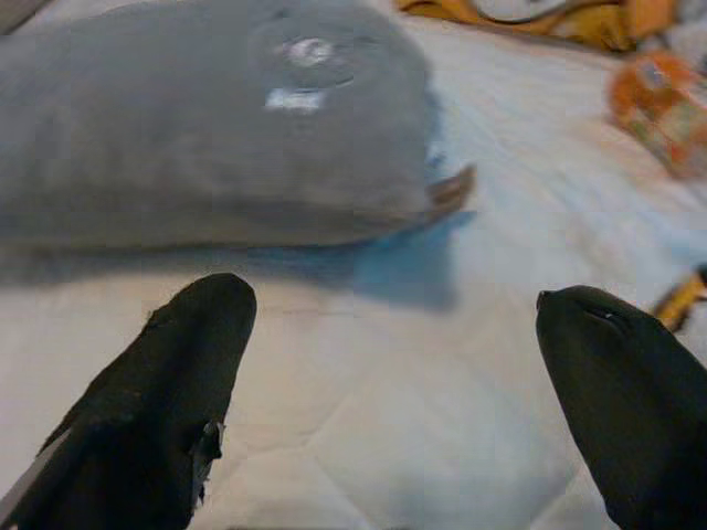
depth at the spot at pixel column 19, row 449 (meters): 0.300
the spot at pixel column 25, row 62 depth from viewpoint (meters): 0.294
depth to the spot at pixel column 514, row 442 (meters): 0.260
